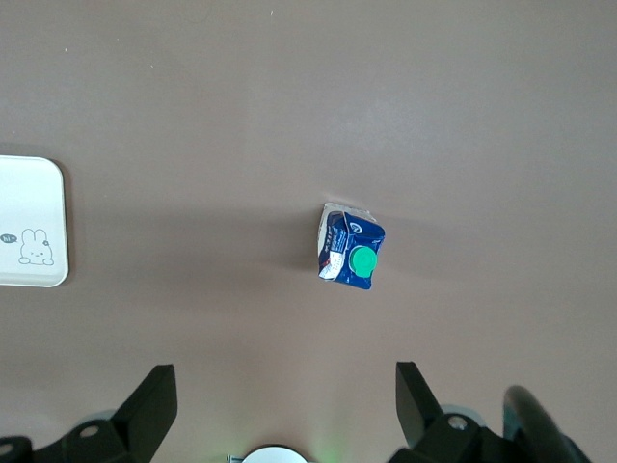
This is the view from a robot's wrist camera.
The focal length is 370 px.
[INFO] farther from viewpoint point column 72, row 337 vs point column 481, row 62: point column 72, row 337
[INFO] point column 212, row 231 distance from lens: 62.6 centimetres
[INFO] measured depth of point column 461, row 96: 58.4 centimetres
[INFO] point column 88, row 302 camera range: 65.1 centimetres
